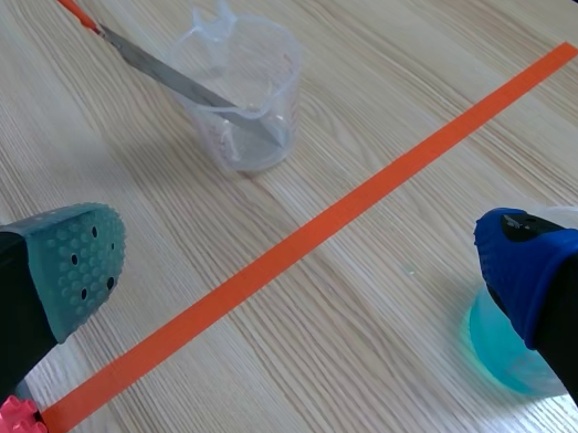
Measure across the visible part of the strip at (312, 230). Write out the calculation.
Actual size ≈ 53.6 cm
Opposite edges: (47, 427), (567, 43)
Apparent size = √((567 - 47)² + (427 - 43)²) = 646 px
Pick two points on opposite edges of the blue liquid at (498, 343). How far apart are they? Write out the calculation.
Actual size ≈ 6.4 cm
Opposite edges: (471, 310), (541, 396)
Apparent size = √((541 - 471)² + (396 - 310)²) = 111 px
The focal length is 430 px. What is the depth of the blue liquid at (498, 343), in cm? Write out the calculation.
Depth = focal length × actual size / apparent size = 430 × 6.4 / 111 = 24.8 cm
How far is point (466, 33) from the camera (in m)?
0.44
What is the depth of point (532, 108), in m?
0.39
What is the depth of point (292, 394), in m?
0.27
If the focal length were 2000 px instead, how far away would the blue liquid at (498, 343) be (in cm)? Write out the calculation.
Depth = focal length × actual size / apparent size = 2000 × 6.4 / 111 = 115.3 cm
